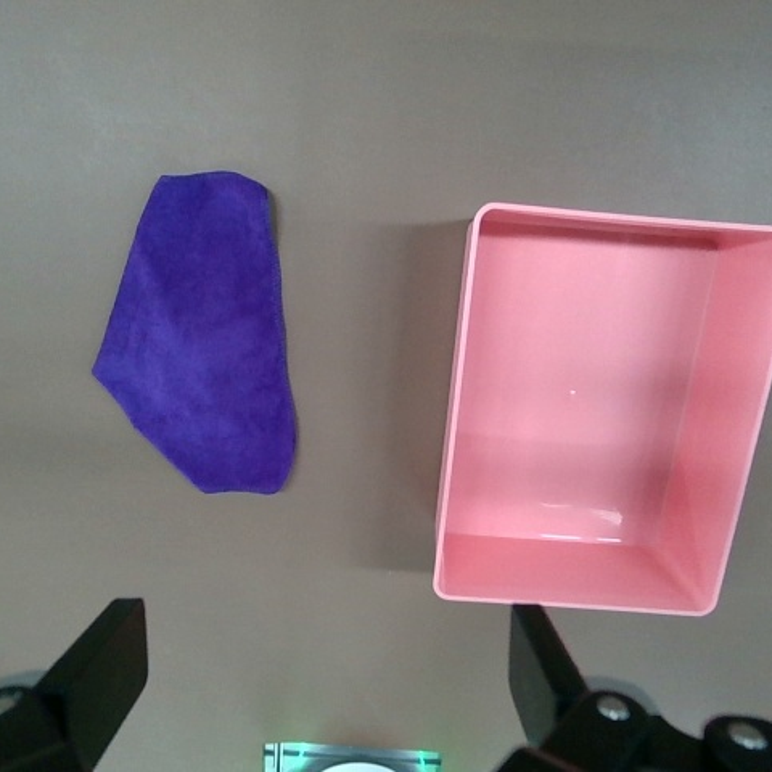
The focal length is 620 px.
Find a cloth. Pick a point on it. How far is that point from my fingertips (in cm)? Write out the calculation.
Where the fingertips would meet: pixel (334, 615), depth ≈ 16.4 cm
Cloth: pixel (206, 353), depth ≈ 55.9 cm
Ahead = object depth − fingertip depth = 55.9 − 16.4 = 39.5 cm
Right of the fingertips ≈ -14.1 cm
Down from the fingertips ≈ -9.2 cm
Distance = √(ahead² + right² + down²) = √(39.5² + (-14.1)² + (-9.2)²) = 42.9 cm
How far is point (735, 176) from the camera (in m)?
0.523
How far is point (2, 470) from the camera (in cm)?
60.3
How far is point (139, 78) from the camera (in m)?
0.509
